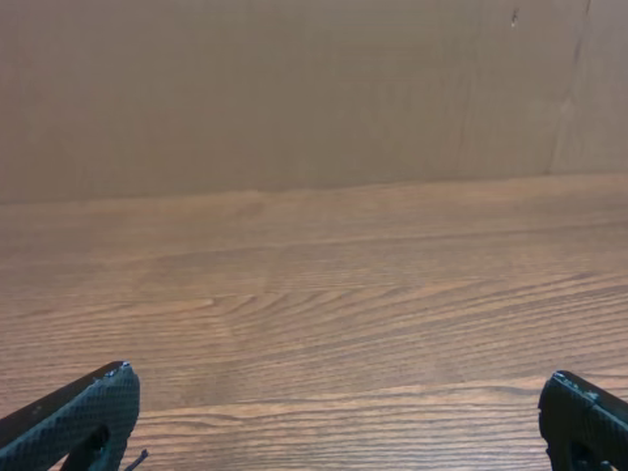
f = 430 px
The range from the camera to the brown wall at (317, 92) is 55.5 cm.
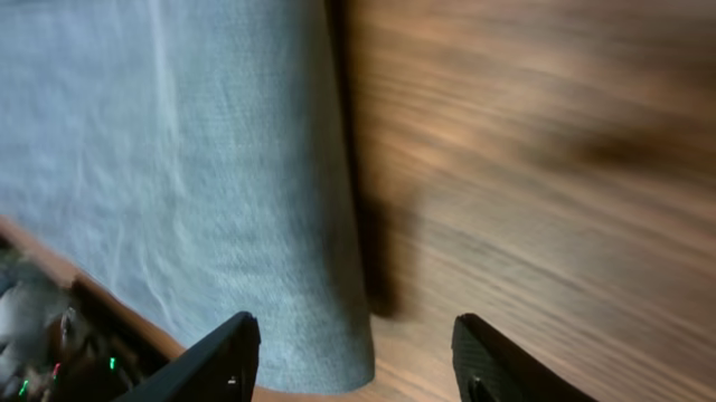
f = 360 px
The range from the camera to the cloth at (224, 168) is 15.1 cm.
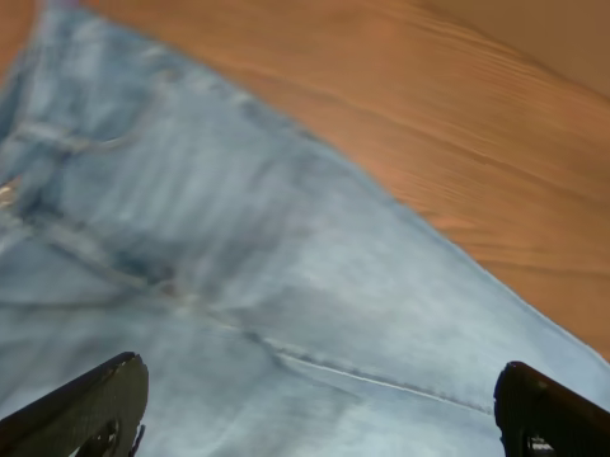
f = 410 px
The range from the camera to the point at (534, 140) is 55.3 cm.
